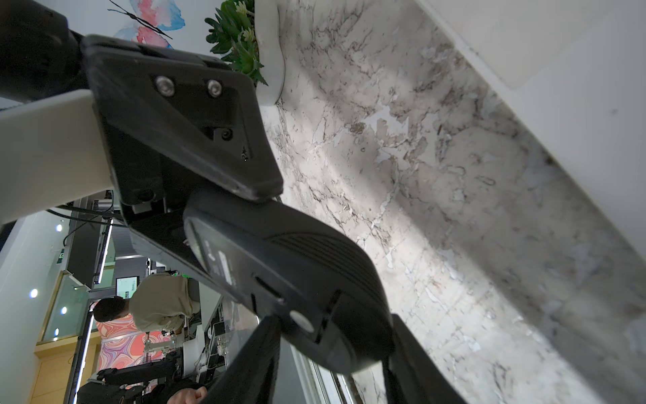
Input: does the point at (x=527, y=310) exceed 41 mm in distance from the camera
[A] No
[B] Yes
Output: [B]
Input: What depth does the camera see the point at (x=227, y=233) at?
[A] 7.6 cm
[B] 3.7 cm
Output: [A]
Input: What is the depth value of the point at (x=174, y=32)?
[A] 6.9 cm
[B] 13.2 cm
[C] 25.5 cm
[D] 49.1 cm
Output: [D]
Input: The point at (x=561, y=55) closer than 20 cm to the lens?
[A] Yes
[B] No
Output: [A]
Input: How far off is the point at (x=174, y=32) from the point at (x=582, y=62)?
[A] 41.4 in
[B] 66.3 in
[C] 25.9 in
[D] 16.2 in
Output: [C]
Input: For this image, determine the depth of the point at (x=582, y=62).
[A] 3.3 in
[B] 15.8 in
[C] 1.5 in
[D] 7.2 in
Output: [A]
